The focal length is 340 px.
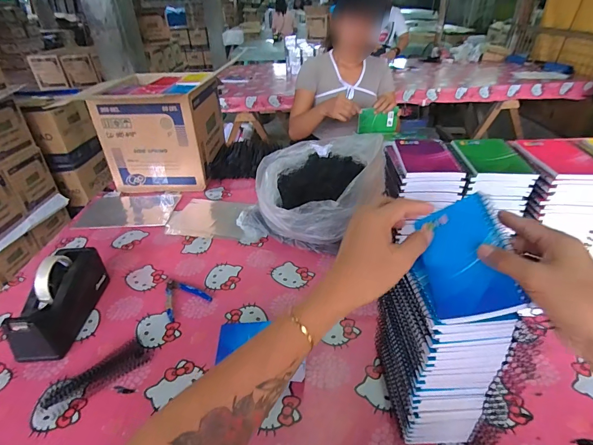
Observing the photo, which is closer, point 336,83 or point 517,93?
point 336,83

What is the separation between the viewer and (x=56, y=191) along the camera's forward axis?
228.8 cm

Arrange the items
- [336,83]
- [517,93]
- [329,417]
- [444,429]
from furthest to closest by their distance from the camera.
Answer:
[517,93]
[336,83]
[329,417]
[444,429]

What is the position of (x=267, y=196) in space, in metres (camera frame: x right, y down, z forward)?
(-0.066, -0.061, 0.797)

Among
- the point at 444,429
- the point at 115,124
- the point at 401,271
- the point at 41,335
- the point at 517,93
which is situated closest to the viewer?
the point at 401,271

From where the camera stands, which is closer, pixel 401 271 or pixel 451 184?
pixel 401 271

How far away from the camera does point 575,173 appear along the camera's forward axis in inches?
18.55

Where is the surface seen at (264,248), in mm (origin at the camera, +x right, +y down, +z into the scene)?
(-77, 63, 820)

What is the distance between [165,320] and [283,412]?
28.6cm

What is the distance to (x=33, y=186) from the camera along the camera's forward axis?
204.9 centimetres

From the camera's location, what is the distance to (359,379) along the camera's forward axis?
0.532 metres

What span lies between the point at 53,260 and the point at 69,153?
6.964 feet

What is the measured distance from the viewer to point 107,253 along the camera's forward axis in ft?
2.745

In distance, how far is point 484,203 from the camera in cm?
36.9

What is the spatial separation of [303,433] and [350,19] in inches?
58.74

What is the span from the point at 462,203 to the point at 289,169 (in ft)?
2.118

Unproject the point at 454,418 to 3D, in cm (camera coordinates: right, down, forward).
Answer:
(19.3, 23.9, 41.8)

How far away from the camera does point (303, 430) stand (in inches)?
18.68

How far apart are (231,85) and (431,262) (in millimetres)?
2594

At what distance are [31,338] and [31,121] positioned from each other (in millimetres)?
2178

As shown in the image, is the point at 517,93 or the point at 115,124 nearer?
the point at 115,124

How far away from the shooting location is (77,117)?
2.383m

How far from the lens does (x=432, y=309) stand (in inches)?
13.59
